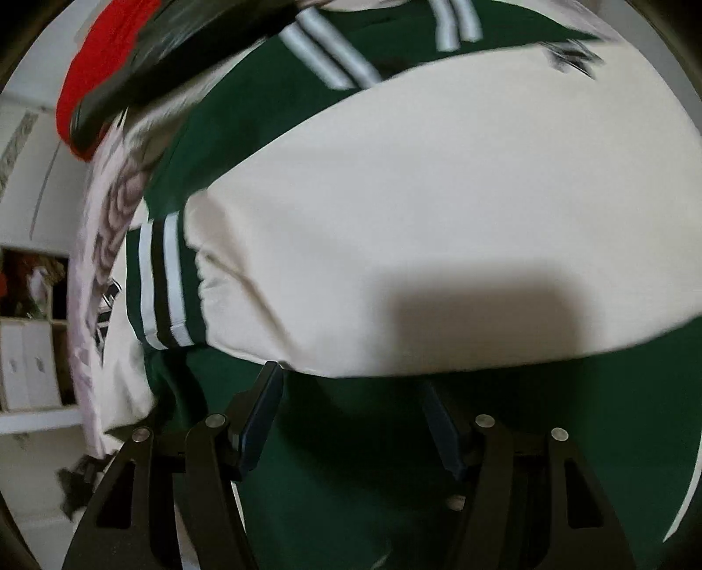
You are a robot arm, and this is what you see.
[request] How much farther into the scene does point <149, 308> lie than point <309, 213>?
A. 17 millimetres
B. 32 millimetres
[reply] B
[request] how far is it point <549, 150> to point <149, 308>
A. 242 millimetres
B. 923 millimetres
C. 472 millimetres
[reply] A
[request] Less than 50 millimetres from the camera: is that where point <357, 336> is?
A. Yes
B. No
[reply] B
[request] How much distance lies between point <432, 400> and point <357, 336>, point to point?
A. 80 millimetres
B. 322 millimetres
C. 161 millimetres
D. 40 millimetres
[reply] D
